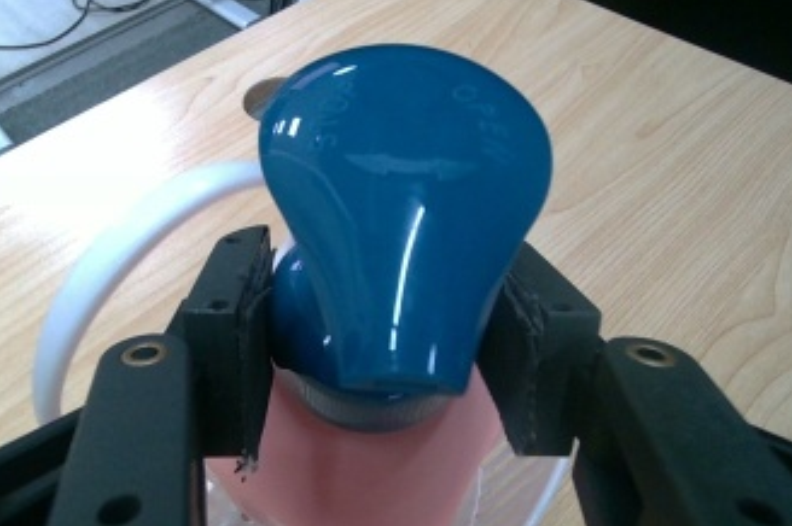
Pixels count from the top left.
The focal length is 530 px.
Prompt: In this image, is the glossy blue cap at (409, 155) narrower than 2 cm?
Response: No

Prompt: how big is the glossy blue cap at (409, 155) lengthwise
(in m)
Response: Roughly 0.053 m at its longest.

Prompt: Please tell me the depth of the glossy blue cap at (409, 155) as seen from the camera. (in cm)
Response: 7.5 cm or so.

